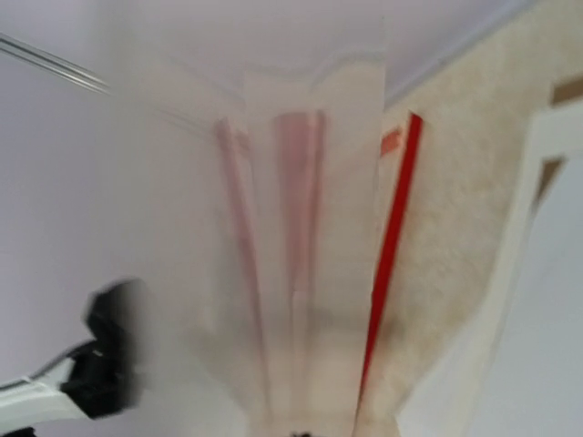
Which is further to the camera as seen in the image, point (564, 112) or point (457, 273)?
point (457, 273)

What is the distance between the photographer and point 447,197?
0.474 metres

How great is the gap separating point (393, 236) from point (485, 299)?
181 mm

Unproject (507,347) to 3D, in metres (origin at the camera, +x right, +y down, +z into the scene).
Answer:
(0.165, 0.096, 0.321)

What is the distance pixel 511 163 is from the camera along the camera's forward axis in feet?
1.308

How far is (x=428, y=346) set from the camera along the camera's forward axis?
1.346ft

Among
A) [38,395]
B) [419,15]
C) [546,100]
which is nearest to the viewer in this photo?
[546,100]

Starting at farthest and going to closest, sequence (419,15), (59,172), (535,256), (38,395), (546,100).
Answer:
1. (59,172)
2. (419,15)
3. (38,395)
4. (546,100)
5. (535,256)

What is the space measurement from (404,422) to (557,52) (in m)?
0.371

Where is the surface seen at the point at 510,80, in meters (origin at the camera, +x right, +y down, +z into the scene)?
(0.230, -0.143, 0.440)

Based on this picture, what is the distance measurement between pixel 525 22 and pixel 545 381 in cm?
37.4

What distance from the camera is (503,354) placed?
1.059 ft

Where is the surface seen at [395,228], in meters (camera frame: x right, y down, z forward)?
(0.128, 0.012, 0.537)

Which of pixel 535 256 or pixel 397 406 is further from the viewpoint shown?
pixel 397 406

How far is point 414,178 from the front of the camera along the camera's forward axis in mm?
555

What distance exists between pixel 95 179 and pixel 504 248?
85.0cm

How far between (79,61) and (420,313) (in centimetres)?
90.4

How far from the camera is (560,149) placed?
0.340 m

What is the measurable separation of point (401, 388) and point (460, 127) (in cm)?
28.9

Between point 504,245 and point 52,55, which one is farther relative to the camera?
point 52,55

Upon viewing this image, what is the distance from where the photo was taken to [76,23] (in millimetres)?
822

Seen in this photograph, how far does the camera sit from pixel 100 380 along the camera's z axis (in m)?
0.448

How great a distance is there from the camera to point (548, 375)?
0.277 metres
